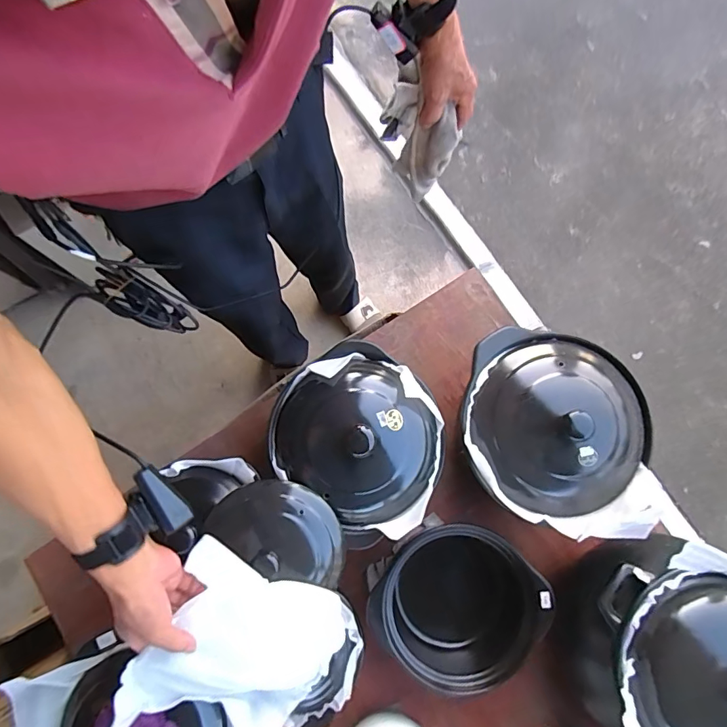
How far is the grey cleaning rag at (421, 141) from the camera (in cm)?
72.9
